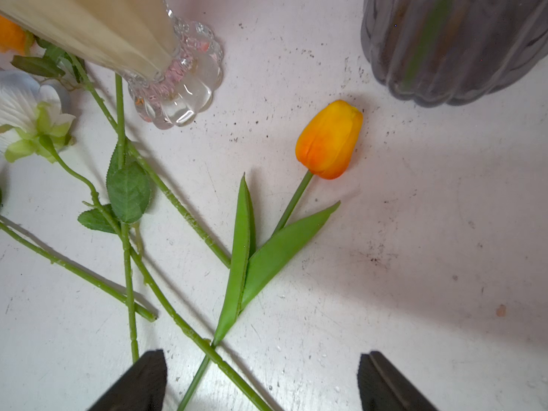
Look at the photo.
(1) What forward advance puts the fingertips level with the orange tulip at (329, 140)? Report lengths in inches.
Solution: 4 inches.
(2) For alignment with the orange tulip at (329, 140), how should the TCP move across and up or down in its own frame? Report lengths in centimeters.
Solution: 4 centimeters right, then 6 centimeters up.
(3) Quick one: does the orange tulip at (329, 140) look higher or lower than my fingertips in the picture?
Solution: Higher.
